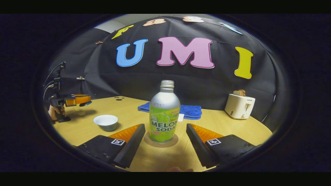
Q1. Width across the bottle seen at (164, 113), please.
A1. 0.058 meters wide.

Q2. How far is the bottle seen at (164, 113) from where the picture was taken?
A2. That's 0.144 meters.

